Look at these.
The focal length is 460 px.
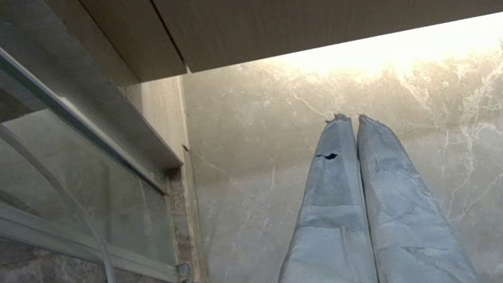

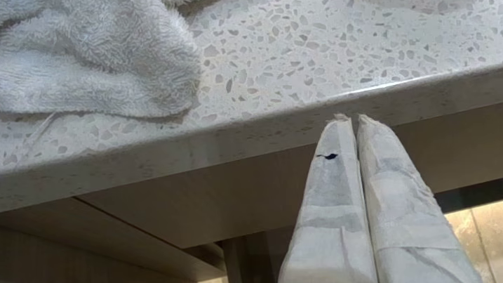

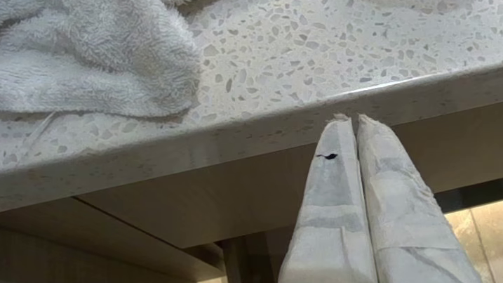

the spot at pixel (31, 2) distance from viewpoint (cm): 18
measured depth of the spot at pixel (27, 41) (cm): 18
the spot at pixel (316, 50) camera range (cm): 17
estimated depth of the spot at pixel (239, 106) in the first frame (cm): 78
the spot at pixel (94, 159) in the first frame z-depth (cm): 48
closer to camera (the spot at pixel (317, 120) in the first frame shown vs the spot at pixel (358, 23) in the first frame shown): spot at pixel (358, 23) in the first frame shown
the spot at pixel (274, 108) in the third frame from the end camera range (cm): 77
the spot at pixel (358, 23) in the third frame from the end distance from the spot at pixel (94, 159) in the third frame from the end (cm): 33
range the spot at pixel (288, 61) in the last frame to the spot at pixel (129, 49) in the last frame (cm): 6
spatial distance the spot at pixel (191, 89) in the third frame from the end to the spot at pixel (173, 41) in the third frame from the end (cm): 30
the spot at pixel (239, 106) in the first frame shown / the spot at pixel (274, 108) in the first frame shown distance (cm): 6
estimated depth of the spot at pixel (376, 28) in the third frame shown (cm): 17
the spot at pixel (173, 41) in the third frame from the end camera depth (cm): 51
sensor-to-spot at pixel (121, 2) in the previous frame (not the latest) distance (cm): 16
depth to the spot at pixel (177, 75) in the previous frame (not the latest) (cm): 16
